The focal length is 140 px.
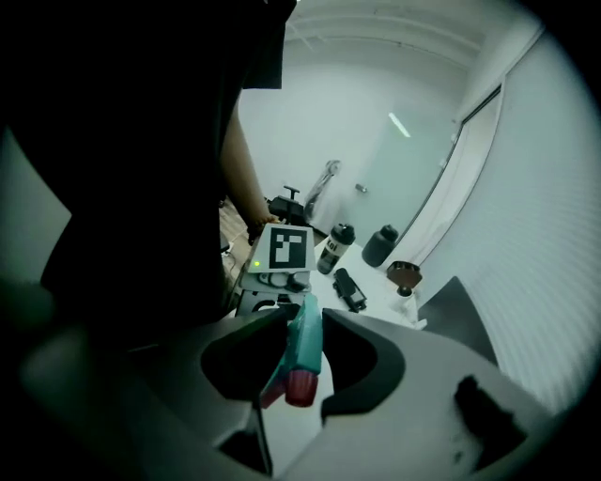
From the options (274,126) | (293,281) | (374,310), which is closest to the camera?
(293,281)

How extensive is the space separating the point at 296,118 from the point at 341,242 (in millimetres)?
2497

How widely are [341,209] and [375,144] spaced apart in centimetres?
105.8

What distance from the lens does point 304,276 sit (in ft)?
0.62

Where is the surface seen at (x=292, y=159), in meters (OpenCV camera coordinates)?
(-0.172, -1.392, 2.210)

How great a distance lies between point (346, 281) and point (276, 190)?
8.223 ft

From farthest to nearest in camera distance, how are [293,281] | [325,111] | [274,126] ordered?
[274,126], [325,111], [293,281]

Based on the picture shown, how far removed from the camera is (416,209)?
4.997 feet

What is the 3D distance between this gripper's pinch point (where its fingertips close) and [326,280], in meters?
0.43

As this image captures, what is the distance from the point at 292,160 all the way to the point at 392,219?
6.061ft

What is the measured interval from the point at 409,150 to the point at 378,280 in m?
1.78

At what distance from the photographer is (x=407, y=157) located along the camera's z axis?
138.7 cm

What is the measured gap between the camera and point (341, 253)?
0.48 m

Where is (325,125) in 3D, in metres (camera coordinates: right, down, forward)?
(0.342, -1.730, 1.756)

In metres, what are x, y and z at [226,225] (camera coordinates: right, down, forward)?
(-1.092, -0.212, 1.884)

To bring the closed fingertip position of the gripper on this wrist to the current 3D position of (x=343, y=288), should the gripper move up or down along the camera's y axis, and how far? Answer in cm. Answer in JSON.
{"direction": "down", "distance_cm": 9.8}

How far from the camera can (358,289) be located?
1.669 feet

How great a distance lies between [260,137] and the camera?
7.718 ft

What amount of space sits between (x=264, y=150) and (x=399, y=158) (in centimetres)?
231.6

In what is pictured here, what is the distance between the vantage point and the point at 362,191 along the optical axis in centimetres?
184.7

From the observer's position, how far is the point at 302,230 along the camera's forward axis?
189mm

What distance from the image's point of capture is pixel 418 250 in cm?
159.5

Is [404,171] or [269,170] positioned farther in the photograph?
[269,170]

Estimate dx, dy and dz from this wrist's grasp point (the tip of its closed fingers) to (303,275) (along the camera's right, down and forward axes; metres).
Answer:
(0.009, -0.005, 0.082)

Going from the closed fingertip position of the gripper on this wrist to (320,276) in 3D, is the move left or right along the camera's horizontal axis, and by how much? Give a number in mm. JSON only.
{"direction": "right", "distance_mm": 76}

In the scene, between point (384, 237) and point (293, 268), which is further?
point (384, 237)

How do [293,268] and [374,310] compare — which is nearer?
[293,268]
